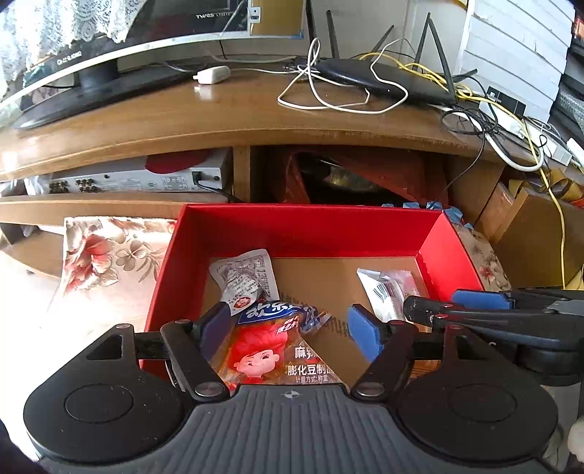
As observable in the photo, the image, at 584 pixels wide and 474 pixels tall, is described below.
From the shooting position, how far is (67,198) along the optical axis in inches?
11.31

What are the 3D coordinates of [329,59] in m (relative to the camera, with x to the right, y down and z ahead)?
(0.068, -0.338, 0.407)

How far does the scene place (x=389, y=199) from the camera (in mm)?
407

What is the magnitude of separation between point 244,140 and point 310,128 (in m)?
0.07

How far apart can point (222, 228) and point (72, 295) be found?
0.20 meters

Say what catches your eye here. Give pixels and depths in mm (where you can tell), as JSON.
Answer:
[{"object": "black router", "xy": [419, 87], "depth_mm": 351}, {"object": "wooden crate", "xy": [540, 233]}, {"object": "crumpled white packet", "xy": [244, 279], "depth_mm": 246}, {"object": "red box", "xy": [310, 225], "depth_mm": 277}, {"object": "wooden TV stand", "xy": [219, 121], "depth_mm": 259}, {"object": "orange cartoon snack bag", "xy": [270, 350], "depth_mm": 166}]

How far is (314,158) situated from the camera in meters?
0.37

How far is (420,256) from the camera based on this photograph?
313mm

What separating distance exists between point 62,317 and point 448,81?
67.1 cm

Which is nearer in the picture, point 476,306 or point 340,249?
point 476,306

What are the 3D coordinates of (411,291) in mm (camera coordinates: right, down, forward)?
(121, 46, 254)

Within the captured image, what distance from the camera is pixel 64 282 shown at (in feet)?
0.84

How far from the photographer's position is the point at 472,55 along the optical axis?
0.42 meters

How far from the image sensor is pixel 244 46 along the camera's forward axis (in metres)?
0.52

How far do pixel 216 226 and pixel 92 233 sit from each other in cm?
19.7

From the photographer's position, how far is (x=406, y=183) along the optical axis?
0.38m

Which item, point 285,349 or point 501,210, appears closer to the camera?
point 285,349

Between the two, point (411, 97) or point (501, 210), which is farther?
point (501, 210)
